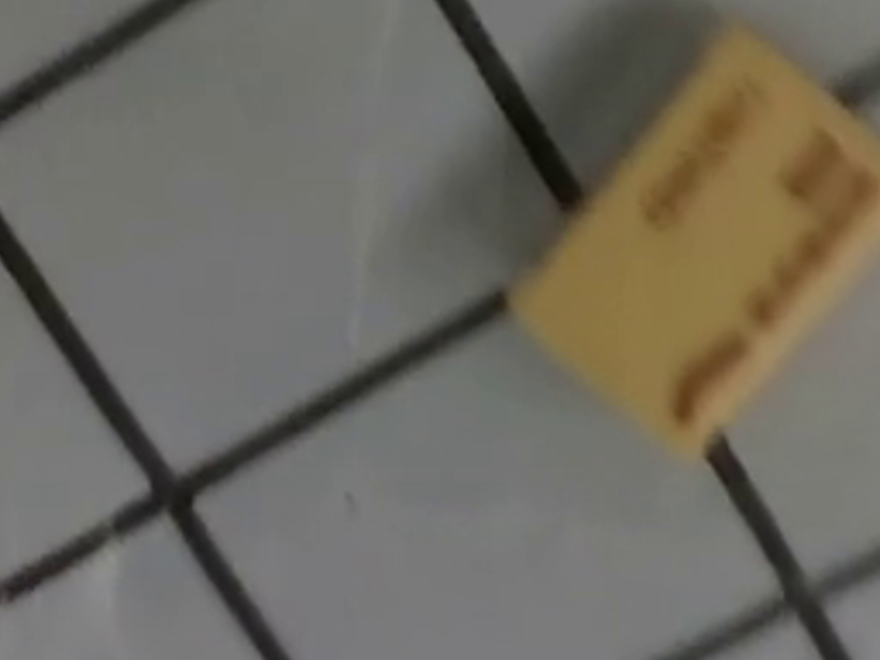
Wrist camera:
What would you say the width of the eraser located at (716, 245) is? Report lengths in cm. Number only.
2.6

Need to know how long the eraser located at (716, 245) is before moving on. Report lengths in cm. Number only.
3.6

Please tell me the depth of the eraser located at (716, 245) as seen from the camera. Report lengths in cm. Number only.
20.4

